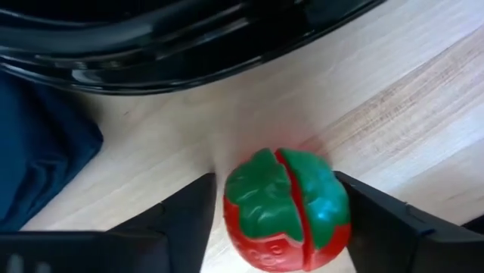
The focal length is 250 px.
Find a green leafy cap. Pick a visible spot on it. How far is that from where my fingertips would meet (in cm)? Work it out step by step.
Where the fingertips would meet: pixel (267, 181), depth ≈ 11.0 cm
Green leafy cap: pixel (286, 216), depth ≈ 7.6 cm
Ahead = object depth − fingertip depth = 7.6 − 11.0 = -3.4 cm
Right of the fingertips ≈ 0.3 cm
Down from the fingertips ≈ 0.5 cm
Straight-line distance = √(ahead² + right² + down²) = √((-3.4)² + 0.3² + 0.5²) = 3.4 cm
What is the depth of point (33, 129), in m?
0.08
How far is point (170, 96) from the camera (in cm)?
9.8
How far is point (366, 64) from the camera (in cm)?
10.0
